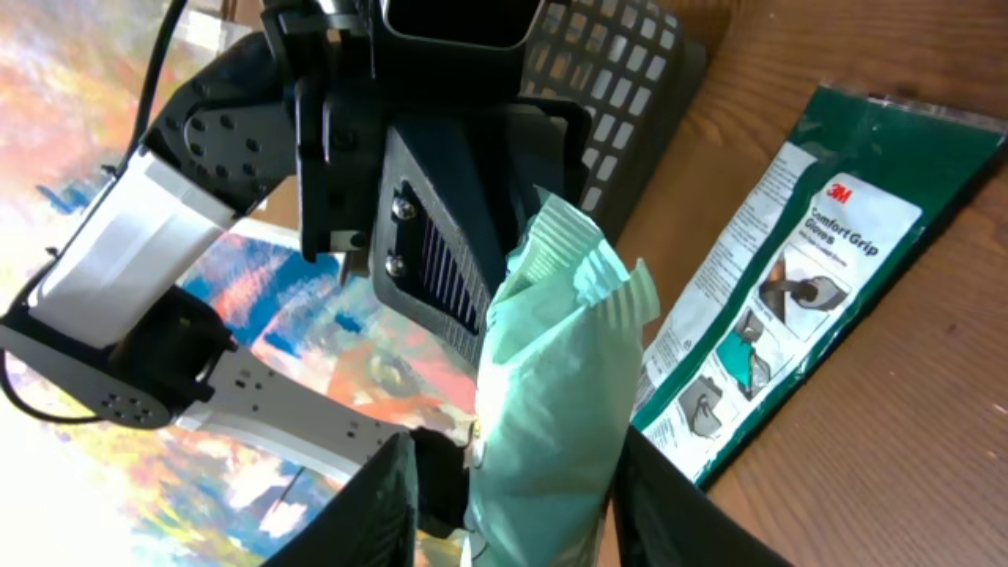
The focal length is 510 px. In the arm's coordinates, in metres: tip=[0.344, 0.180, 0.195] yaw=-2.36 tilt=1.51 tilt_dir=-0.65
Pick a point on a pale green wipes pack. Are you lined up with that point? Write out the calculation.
Pale green wipes pack: pixel (572, 307)
Going straight down, the gripper lands: right of the picture
Error right in the picture ~ 0.035 m (measured parallel to the ground, though from here the point appears left of the landing spot)
Error up in the picture ~ 0.005 m
Picture right, in the arm's axes = (cos(yaw), sin(yaw)) = (cos(-2.36), sin(-2.36)) = (-0.710, -0.704)
Picture up, in the arm's axes = (-sin(yaw), cos(yaw)) = (0.704, -0.710)
Move = error right * picture right + error up * picture up = 0.035 * (-0.710, -0.704) + 0.005 * (0.704, -0.710) = (-0.021, -0.028) m
Goal = tip + move = (0.344, 0.180) + (-0.021, -0.028) = (0.323, 0.152) m
Distance to move = sqrt((-0.021)**2 + (-0.028)**2) = 0.035 m
Lined up (within 0.02 m)? 0.035 >= 0.02, so no
